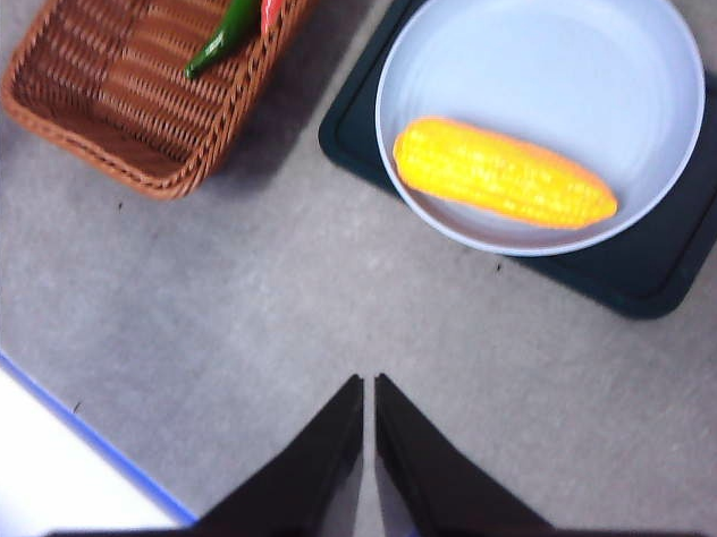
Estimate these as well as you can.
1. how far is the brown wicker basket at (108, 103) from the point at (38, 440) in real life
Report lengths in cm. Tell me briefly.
Between the point at (38, 440) and the brown wicker basket at (108, 103), the distance is 27 cm.
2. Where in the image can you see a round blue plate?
(561, 66)
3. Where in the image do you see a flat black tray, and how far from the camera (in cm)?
(359, 131), 38 cm
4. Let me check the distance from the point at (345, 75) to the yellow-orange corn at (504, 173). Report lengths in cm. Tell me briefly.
The distance of the point at (345, 75) from the yellow-orange corn at (504, 173) is about 16 cm.
